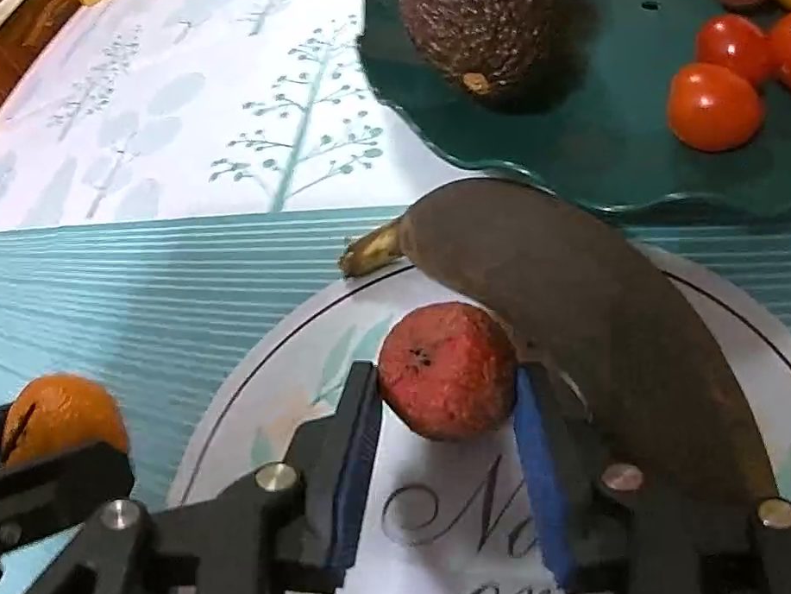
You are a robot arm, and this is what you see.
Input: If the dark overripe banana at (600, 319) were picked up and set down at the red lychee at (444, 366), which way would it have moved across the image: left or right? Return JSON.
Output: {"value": "left"}
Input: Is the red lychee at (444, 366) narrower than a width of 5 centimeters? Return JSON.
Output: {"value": true}
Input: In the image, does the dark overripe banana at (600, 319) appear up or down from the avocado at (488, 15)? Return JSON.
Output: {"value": "down"}
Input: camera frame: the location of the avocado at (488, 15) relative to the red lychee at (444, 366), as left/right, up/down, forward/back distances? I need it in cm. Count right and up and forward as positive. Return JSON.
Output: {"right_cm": 1.3, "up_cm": 9.5, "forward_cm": 4.1}
